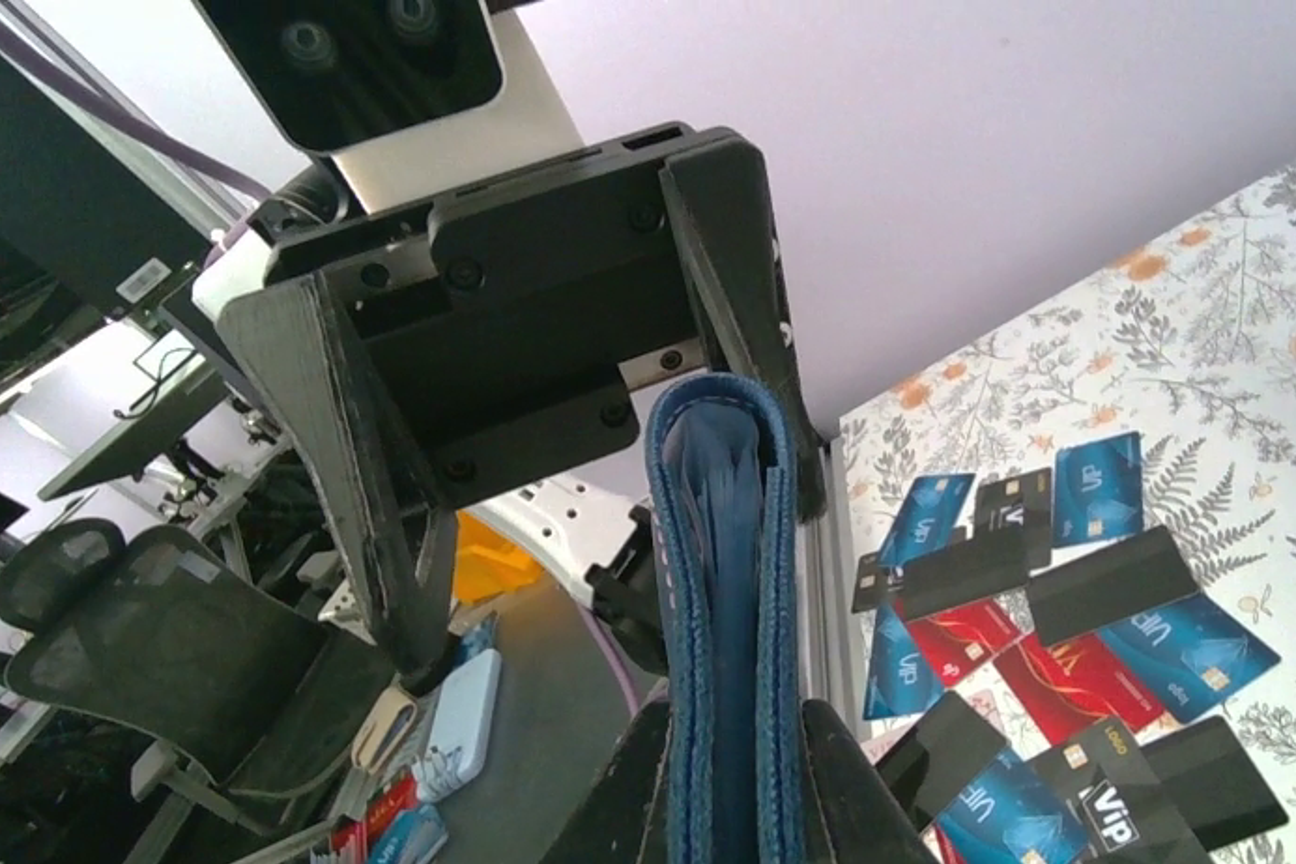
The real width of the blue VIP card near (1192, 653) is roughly 5.6 cm.
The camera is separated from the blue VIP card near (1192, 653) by 38.8 cm.
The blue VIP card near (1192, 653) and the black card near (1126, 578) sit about 6.0 cm from each other.
